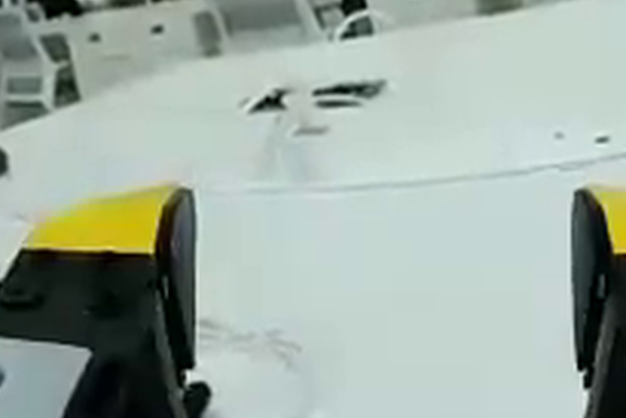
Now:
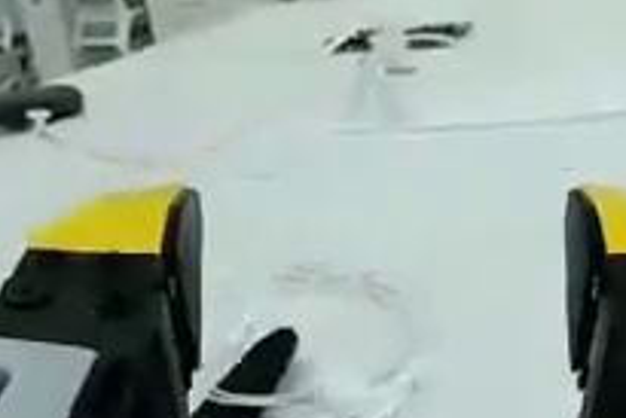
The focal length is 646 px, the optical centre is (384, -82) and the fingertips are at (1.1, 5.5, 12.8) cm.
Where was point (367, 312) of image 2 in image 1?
[273, 368]
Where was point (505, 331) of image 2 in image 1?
[406, 382]
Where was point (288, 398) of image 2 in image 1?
out of view
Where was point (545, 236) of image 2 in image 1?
[451, 291]
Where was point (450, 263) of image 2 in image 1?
[355, 319]
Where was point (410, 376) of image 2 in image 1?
out of view
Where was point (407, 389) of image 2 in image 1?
out of view
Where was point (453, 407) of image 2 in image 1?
out of view
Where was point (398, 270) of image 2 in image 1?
[305, 326]
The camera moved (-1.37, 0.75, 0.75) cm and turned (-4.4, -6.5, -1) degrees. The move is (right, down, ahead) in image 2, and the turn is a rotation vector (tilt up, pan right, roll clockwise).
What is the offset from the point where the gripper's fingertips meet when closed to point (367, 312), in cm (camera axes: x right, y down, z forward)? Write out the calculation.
In image 1: (273, 368)
Lens distortion: too large to triangulate
Depth ≈ 20.5 cm
Right of the camera ≈ -0.6 cm
Down from the camera ≈ 14.5 cm
Offset = (right, down, depth) - fingertips = (-0.6, 14.5, 20.5) - (1.1, 5.5, 12.8) = (-1.7, 9.0, 7.7) cm
Would closing now pinch that exact spot? no
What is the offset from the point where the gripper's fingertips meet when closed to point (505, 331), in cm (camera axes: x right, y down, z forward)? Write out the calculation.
In image 1: (406, 382)
Lens distortion: too large to triangulate
Depth ≈ 17.9 cm
Right of the camera ≈ 4.0 cm
Down from the camera ≈ 13.7 cm
Offset = (right, down, depth) - fingertips = (4.0, 13.7, 17.9) - (1.1, 5.5, 12.8) = (2.9, 8.2, 5.1) cm
Would closing now pinch that exact spot? no
